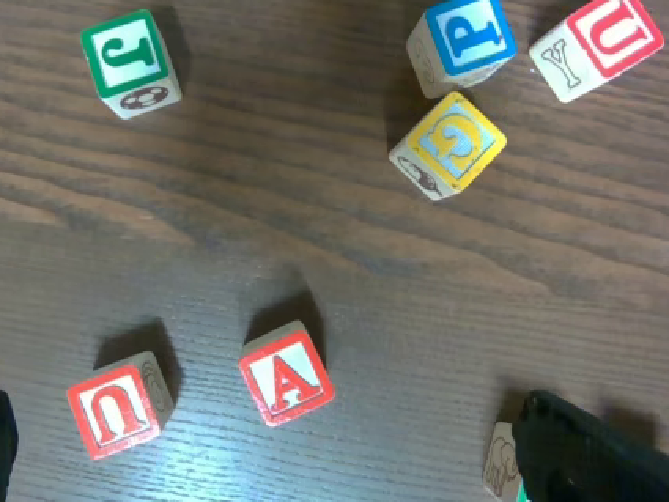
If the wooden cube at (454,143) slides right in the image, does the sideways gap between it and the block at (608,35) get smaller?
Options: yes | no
yes
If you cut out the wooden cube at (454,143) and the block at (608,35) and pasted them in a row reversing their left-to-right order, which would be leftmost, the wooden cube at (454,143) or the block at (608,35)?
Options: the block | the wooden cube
the block
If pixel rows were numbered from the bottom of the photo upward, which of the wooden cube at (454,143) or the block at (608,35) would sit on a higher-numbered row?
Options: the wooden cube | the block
the block
